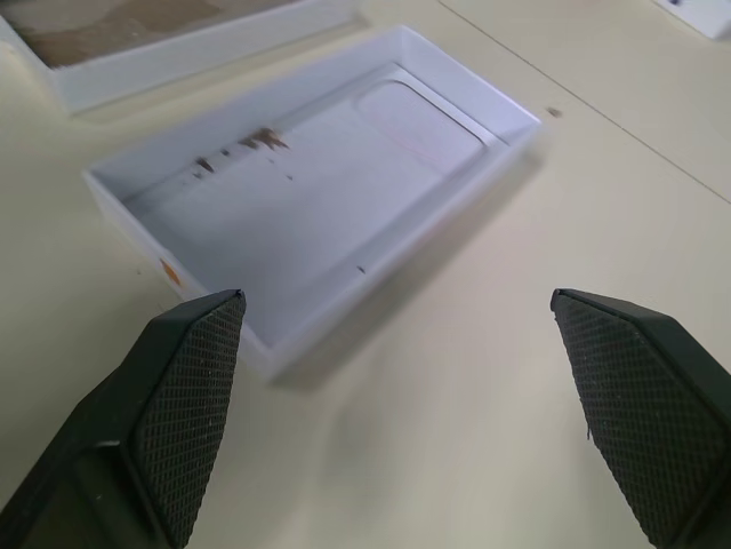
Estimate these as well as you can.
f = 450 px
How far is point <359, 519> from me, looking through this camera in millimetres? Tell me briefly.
About 142 mm from the camera.
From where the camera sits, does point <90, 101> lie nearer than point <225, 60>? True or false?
true
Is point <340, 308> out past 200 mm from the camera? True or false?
false
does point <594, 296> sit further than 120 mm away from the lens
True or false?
false
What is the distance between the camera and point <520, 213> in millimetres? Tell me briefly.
230 mm or so.
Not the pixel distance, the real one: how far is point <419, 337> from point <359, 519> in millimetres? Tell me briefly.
Best guess: 69 mm.
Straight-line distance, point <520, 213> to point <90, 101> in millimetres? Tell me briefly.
Somewhere around 215 mm.
